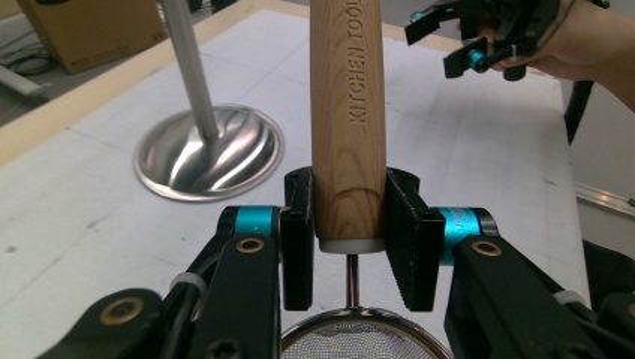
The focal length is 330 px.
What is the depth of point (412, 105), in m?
0.408
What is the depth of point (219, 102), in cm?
39.0
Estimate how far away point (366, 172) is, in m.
0.083
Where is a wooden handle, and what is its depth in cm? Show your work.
Position in the image: (346, 51)
Edges: (311, 127), (384, 126)
Span in the image = √((384 − 311)² + (127 − 126)²) = 73 px
Actual span ≈ 2.0 cm
Depth = focal length × actual span ÷ span in the image = 330 × 2.0 ÷ 73 = 9.0 cm
